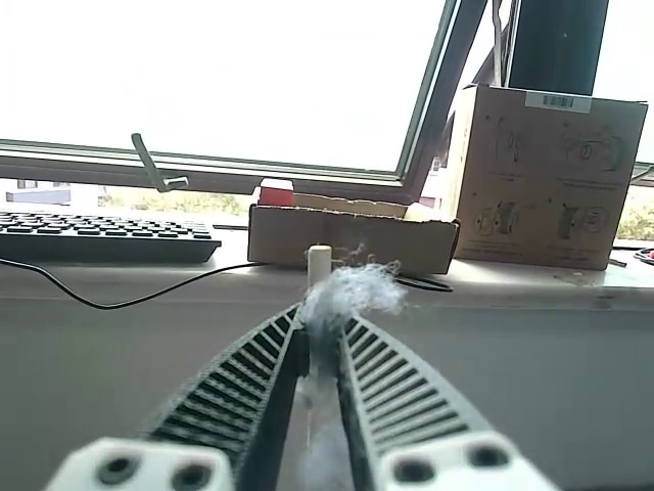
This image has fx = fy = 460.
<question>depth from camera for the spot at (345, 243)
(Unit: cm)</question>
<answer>Approximately 39 cm</answer>
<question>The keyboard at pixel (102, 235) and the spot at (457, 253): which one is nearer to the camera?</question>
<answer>The keyboard at pixel (102, 235)</answer>
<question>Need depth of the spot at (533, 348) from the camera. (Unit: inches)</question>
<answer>Approximately 19 in</answer>
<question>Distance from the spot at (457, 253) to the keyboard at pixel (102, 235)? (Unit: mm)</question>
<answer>Approximately 338 mm</answer>
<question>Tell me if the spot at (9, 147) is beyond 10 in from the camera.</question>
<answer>Yes</answer>
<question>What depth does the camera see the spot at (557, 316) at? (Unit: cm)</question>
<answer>Approximately 47 cm</answer>
